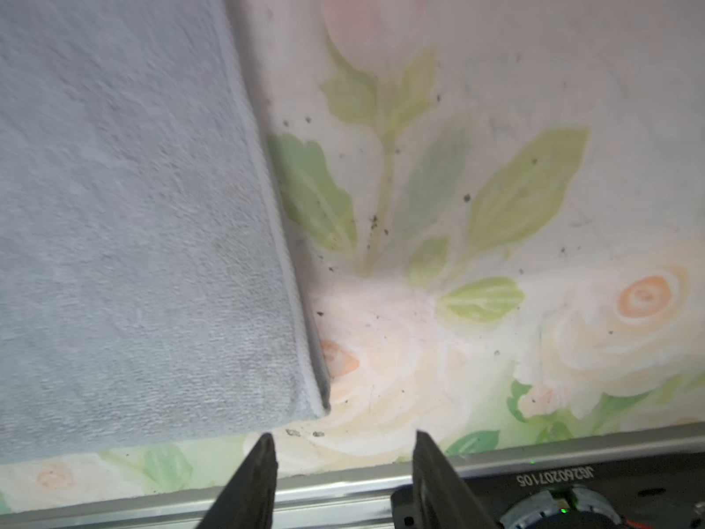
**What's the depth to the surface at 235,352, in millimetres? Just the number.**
145

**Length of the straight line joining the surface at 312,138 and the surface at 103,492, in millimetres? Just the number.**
248

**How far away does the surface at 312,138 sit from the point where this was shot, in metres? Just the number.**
0.112

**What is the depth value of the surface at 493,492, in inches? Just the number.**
6.9

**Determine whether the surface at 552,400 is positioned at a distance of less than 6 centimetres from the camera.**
No.

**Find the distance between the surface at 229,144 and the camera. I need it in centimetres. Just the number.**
11.1

